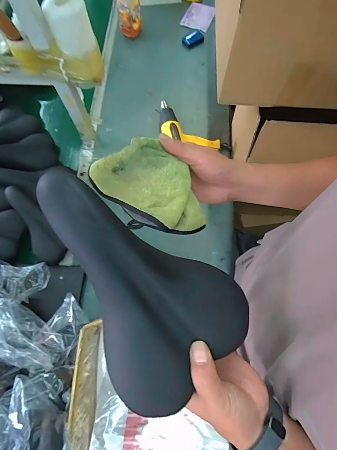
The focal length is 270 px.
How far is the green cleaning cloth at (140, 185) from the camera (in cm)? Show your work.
Edges: (109, 154), (199, 231)
Actual size ≈ 16.9 cm
Size in the image = sqrt((199 - 109)^2 + (231 - 154)^2) = 118 px
Distance from the camera = focal length * actual size / size in the image = 270 * 16.9 / 118 = 38.7 cm
